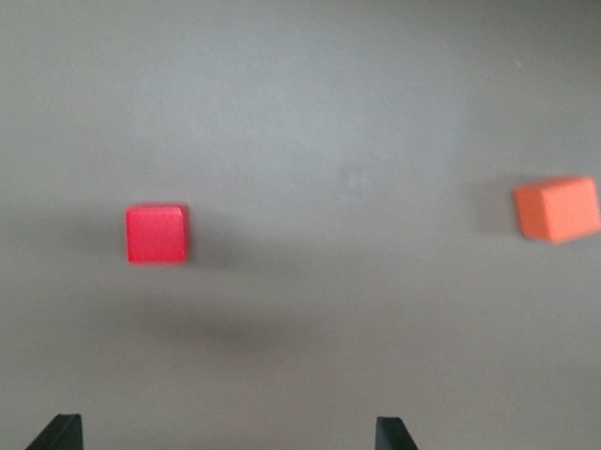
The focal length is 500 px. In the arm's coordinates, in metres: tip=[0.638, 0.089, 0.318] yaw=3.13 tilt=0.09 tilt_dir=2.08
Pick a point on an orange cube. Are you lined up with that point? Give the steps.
Orange cube: pixel (557, 208)
Going straight down, the gripper lands at: (236, 248)
Offset right in the picture ≈ 0.292 m
Offset up in the picture ≈ 0.038 m
Picture right, in the arm's axes = (cos(yaw), sin(yaw)) = (cos(3.13), sin(3.13)) = (-1.000, 0.012)
Picture up, in the arm's axes = (-sin(yaw), cos(yaw)) = (-0.012, -1.000)
Move = offset right × picture right + offset up × picture up = 0.292 × (-1.000, 0.012) + 0.038 × (-0.012, -1.000) = (-0.292, -0.034) m
Target = tip + move = (0.638, 0.089) + (-0.292, -0.034) = (0.346, 0.055) m
Distance to move = √((-0.292)² + (-0.034)²) = 0.294 m
Lined up (within 0.02 m)? 0.294 ≥ 0.02, so no
